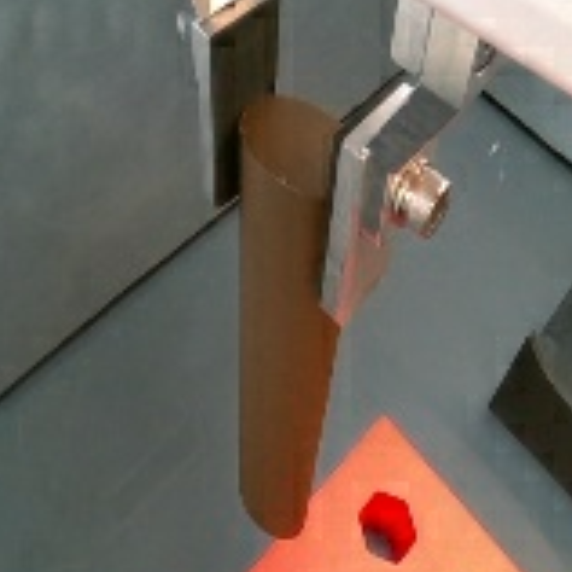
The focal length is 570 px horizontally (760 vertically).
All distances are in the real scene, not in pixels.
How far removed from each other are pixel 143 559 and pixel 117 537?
0.071ft

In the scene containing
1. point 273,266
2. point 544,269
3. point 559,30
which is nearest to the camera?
point 559,30

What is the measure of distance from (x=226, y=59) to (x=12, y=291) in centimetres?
33.7

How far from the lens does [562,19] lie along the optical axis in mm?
68

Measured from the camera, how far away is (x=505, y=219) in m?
0.544

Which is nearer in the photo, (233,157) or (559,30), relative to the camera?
(559,30)

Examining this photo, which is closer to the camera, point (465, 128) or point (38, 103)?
point (38, 103)

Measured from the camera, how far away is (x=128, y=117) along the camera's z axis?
457 mm

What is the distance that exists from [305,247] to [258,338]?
0.114 ft

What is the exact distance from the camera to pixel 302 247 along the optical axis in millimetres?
146

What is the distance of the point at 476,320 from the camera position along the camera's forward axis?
1.592ft

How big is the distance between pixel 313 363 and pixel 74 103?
1.092 feet

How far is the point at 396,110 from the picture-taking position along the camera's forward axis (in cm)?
11.0

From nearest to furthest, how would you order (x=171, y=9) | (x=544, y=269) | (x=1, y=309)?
(x=1, y=309) → (x=171, y=9) → (x=544, y=269)

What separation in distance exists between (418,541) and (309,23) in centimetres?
36.8

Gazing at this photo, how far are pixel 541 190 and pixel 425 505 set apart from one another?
317 mm

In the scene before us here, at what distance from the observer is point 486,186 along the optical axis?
563 mm

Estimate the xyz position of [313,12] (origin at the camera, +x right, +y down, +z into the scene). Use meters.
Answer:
(0.025, -0.191, 0.548)

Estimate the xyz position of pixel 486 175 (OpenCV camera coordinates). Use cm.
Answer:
(19.5, -8.0, 57.0)

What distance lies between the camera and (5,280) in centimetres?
40.9

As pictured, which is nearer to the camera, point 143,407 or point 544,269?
point 143,407

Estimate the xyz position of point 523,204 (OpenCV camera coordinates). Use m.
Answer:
(0.224, -0.057, 0.556)

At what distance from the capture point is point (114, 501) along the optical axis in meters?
0.386
